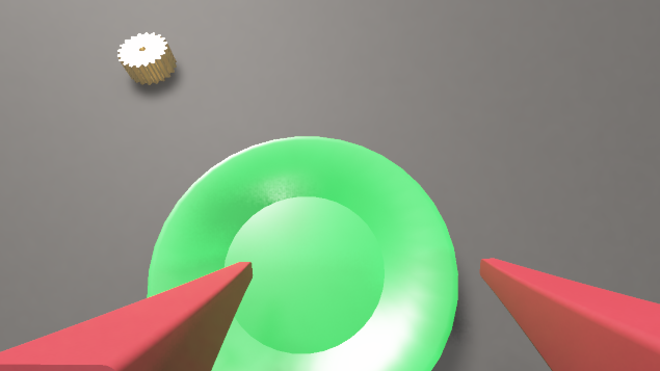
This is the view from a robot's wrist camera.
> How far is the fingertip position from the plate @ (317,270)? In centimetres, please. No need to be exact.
5 centimetres
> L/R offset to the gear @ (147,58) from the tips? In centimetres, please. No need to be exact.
16 centimetres left
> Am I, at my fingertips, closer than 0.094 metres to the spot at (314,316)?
yes
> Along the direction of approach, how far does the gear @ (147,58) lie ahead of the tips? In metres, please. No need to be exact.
0.13 metres
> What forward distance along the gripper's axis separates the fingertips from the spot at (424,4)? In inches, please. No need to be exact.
8 inches
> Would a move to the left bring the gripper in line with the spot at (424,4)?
no
